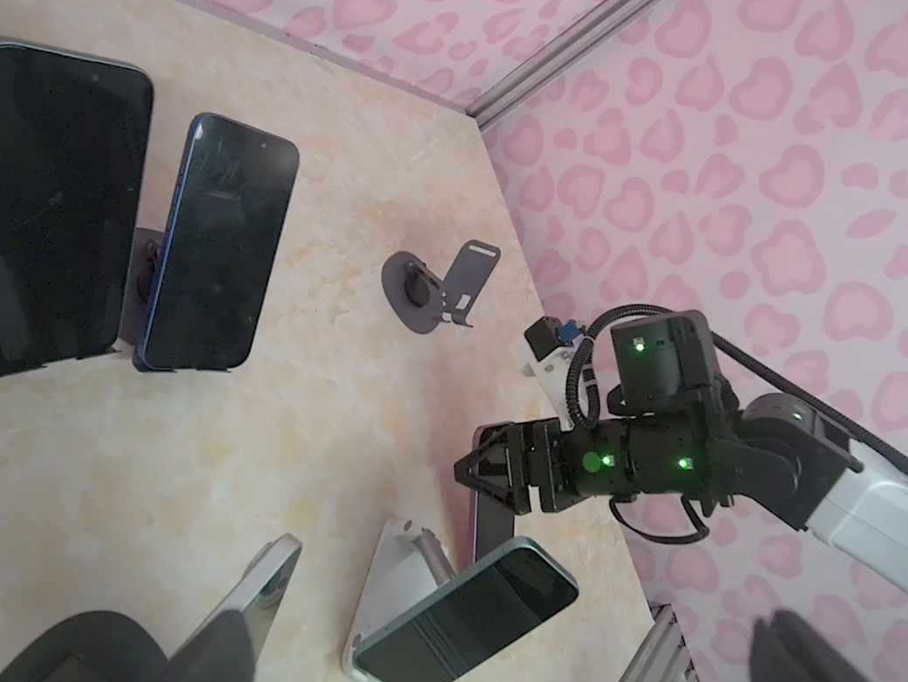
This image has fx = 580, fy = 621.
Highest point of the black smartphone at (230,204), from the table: 4.4 inches
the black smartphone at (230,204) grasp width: 2.6 inches
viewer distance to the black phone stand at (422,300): 23.8 inches
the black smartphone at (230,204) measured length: 5.7 inches
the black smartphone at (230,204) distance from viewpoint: 14.0 inches
